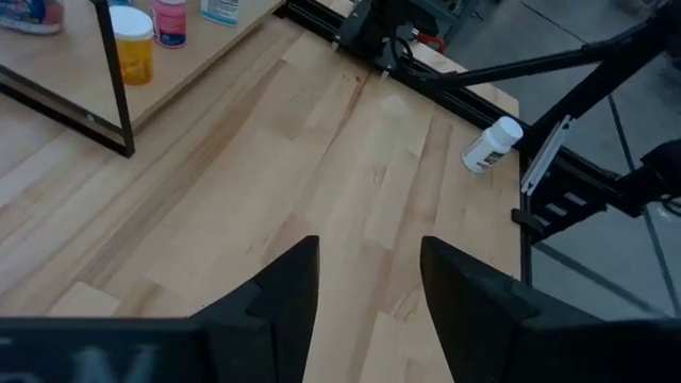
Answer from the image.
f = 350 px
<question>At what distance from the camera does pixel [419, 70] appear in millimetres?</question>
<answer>Looks like 680 mm.</answer>
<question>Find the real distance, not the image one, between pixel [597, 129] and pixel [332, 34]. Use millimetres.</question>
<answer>About 3095 mm.</answer>
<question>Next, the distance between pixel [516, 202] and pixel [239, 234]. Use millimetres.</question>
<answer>465 mm or so.</answer>
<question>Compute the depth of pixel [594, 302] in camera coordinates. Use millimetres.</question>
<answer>Roughly 1760 mm.</answer>
